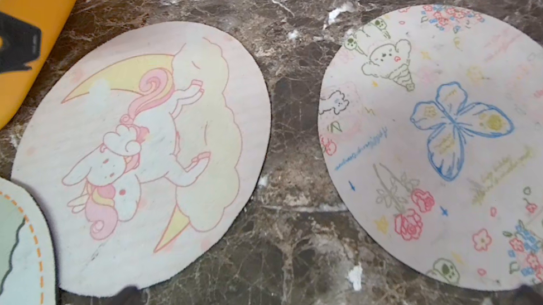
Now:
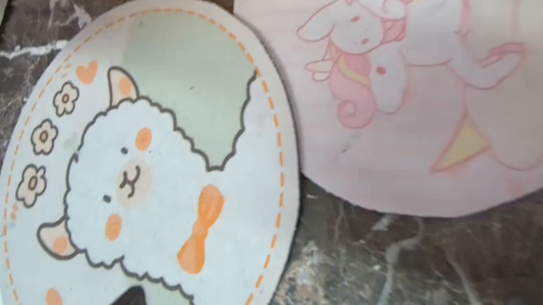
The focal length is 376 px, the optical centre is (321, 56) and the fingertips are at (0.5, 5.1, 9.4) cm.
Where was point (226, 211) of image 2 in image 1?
out of view
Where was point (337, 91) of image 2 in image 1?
[91, 216]
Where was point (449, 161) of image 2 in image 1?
[165, 240]
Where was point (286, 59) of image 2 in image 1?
[51, 203]
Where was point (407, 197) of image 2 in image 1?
[138, 276]
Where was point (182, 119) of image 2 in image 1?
out of view
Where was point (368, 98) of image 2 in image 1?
[112, 214]
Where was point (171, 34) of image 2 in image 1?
out of view
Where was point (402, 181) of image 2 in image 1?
[135, 266]
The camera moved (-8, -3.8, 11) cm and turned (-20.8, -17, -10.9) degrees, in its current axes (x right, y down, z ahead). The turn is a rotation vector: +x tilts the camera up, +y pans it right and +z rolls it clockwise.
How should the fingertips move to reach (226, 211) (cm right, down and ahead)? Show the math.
Same point in image 1: out of view, so can't triangulate
Depth by eye ~ 17.2 cm
Right of the camera ~ -4.3 cm
Down from the camera ~ 6.6 cm
From the fingertips = (right, down, depth) - fingertips = (-4.3, 6.6, 17.2) - (0.5, 5.1, 9.4) = (-4.8, 1.5, 7.8) cm
Between the fingers? no
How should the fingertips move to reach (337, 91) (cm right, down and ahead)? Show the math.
Same point in image 1: (91, 216)
Lens distortion: small
Corrected for the turn = (91, 216) rotated by (20.8, 17, 10.9) degrees = (224, 33)
Shift in x = 224 - 337 = -113 px
Pixels from centre = 224 - 321 = -97 px
Depth = (focal length * move right - pixels from centre * move ahead) / shift = (376 * (-8) - (-97) * 11) / (-113) = (-3008 - (-1067)) / (-113) = -1941 / (-113) = 17.2 cm
Right of the camera = (x - centre x) * depth / focal length = (337 - 321) * 17.2 / 376 = 0.7 cm
Down from the camera = (y - centre y) * depth / focal length = (91 - 56) * 17.2 / 376 = 1.6 cm
From the fingertips = (right, down, depth) - fingertips = (0.7, 1.6, 17.2) - (0.5, 5.1, 9.4) = (0.2, -3.5, 7.8) cm
Between the fingers? no
